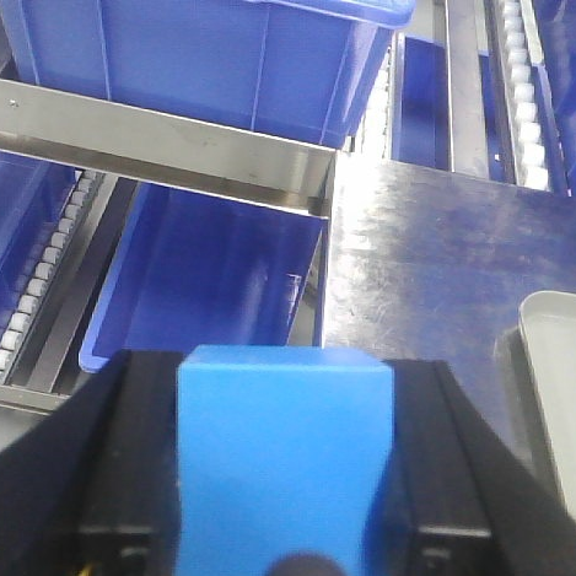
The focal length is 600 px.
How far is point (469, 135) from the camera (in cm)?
59.8
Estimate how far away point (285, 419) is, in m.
0.093
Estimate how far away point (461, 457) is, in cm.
8.9
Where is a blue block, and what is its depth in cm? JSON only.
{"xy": [285, 429], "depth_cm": 9.3}
